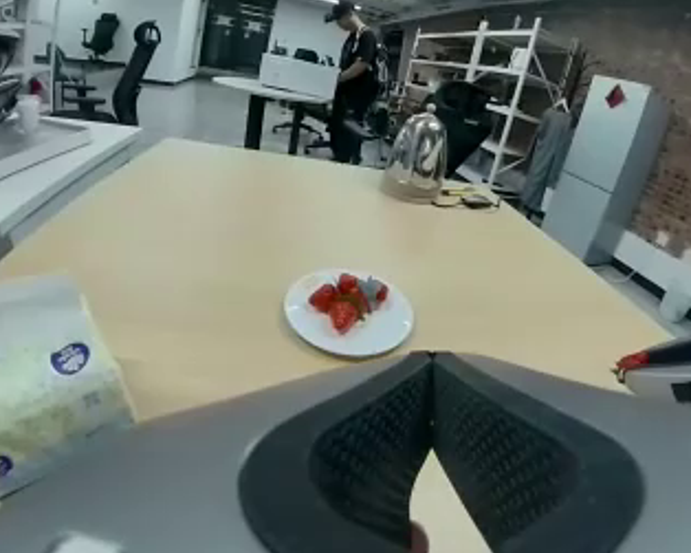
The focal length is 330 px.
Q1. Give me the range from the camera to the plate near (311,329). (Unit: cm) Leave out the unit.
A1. 37.1

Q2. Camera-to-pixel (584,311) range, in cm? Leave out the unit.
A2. 47.5

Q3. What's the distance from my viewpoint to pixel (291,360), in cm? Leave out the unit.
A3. 34.6

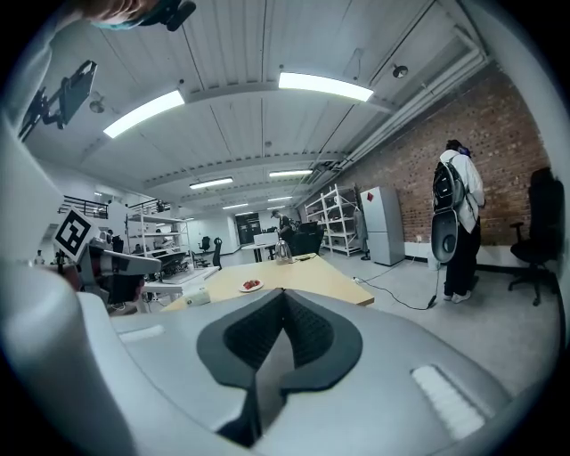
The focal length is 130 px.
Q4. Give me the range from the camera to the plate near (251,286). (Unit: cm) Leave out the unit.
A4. 73.2

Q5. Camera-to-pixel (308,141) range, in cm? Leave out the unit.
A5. 269.2

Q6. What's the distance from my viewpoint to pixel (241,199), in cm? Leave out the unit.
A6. 497.4

